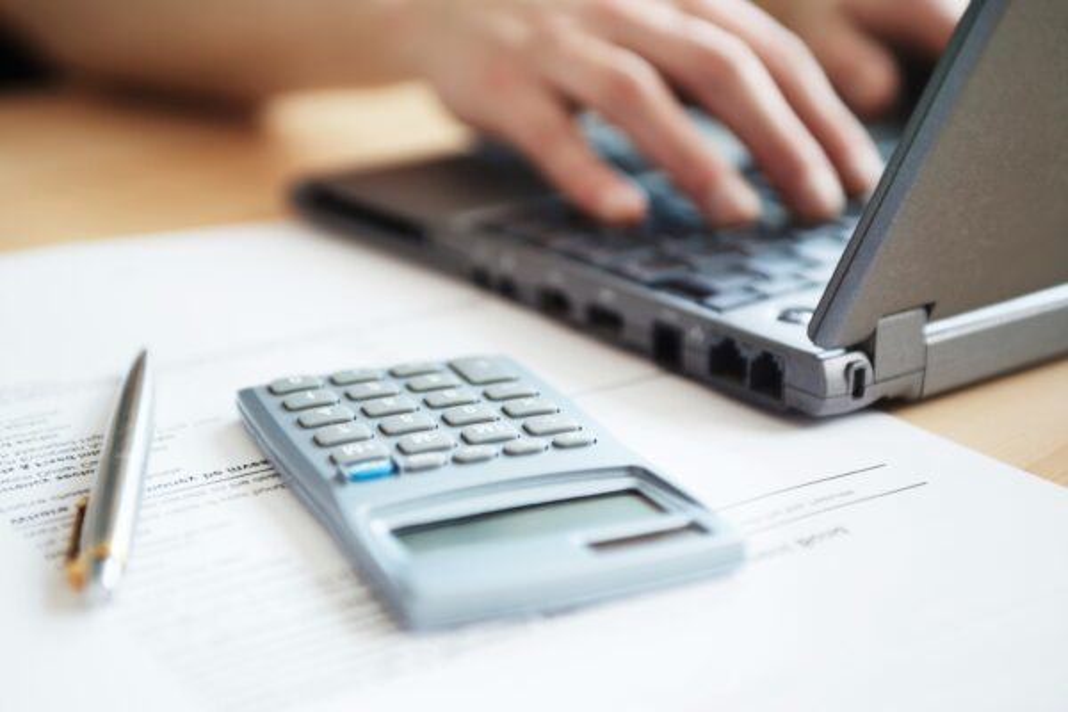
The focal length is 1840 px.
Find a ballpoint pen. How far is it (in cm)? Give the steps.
Pixel: (114, 492)
Edges: (88, 598), (146, 351)
Apparent size = √((146 − 88)² + (598 − 351)²) = 254 px
Physical size ≈ 5.8 cm
Distance = focal length × physical size / apparent size = 1840 × 5.8 / 254 = 42.0 cm
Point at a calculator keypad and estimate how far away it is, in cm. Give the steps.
Pixel: (428, 419)
Edges: (267, 390), (595, 436)
Apparent size = √((595 − 267)² + (436 − 390)²) = 331 px
Physical size ≈ 8.2 cm
Distance = focal length × physical size / apparent size = 1840 × 8.2 / 331 = 45.6 cm
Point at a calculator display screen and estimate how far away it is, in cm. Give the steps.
Pixel: (529, 522)
Edges: (401, 540), (654, 504)
Apparent size = √((654 − 401)² + (540 − 504)²) = 256 px
Physical size ≈ 5.8 cm
Distance = focal length × physical size / apparent size = 1840 × 5.8 / 256 = 41.7 cm
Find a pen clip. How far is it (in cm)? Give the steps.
Pixel: (77, 549)
Edges: (73, 588), (82, 497)
Apparent size = √((82 − 73)² + (588 − 497)²) = 91 px
Physical size ≈ 2.0 cm
Distance = focal length × physical size / apparent size = 1840 × 2.0 / 91 = 40.4 cm
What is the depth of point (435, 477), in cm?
42.6
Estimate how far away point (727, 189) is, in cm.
61.1
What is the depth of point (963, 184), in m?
0.451
